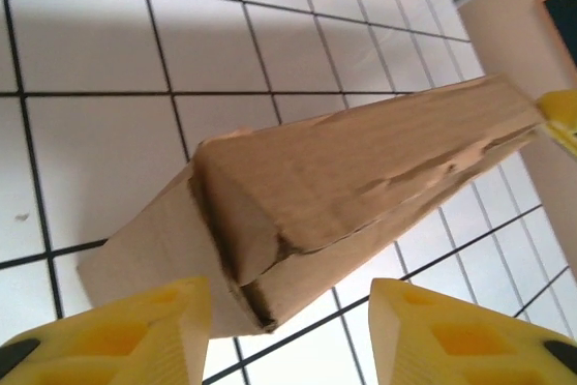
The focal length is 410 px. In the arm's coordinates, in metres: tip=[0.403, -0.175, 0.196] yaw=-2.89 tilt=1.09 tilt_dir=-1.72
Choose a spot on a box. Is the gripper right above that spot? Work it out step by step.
Box: pixel (277, 210)
Going straight down, the gripper lands at: (85, 337)
Offset right in the image ~ 0.002 m
Offset up in the image ~ 0.023 m
Image right, in the arm's axes = (cos(yaw), sin(yaw)) = (cos(-2.89), sin(-2.89)) = (-0.969, -0.249)
Image up, in the arm's axes = (-sin(yaw), cos(yaw)) = (0.249, -0.969)
Move = offset right * image right + offset up * image up = 0.002 * (-0.969, -0.249) + 0.023 * (0.249, -0.969) = (0.004, -0.023) m
New position = tip + move = (0.403, -0.175) + (0.004, -0.023) = (0.407, -0.198) m
Length of the move = sqrt(0.004**2 + (-0.023)**2) = 0.023 m
Lined up (within 0.02 m)? 0.023 >= 0.02, so no
